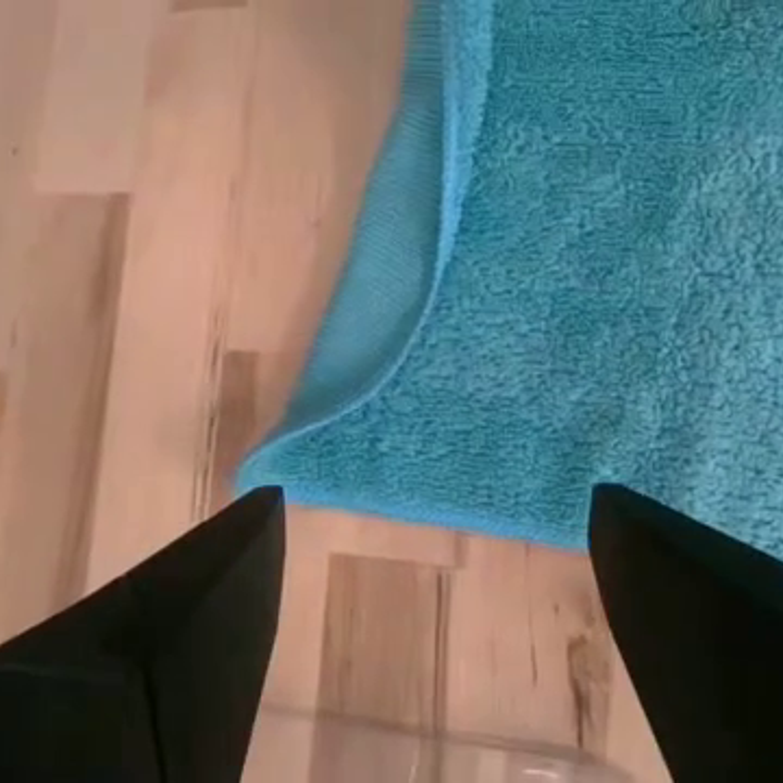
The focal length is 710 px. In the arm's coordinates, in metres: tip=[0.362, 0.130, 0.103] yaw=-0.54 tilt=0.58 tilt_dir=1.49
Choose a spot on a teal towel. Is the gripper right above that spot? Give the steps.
Teal towel: at (701, 286)
Going straight down, the gripper lands at: (516, 509)
Error right in the image ≈ 0.055 m
Error up in the image ≈ 0.064 m
Image right, in the arm's axes = (cos(yaw), sin(yaw)) = (cos(-0.54), sin(-0.54)) = (0.858, -0.514)
Image up, in the arm's axes = (-sin(yaw), cos(yaw)) = (0.514, 0.858)
Move = error right · image right + error up · image up = 0.055 · (0.858, -0.514) + 0.064 · (0.514, 0.858) = (0.080, 0.027) m
Goal = tip + move = (0.362, 0.130) + (0.080, 0.027) = (0.442, 0.157) m
Length of the move = √(0.080² + 0.027²) = 0.084 m
Lined up (within 0.02 m)? 0.084 ≥ 0.02, so no
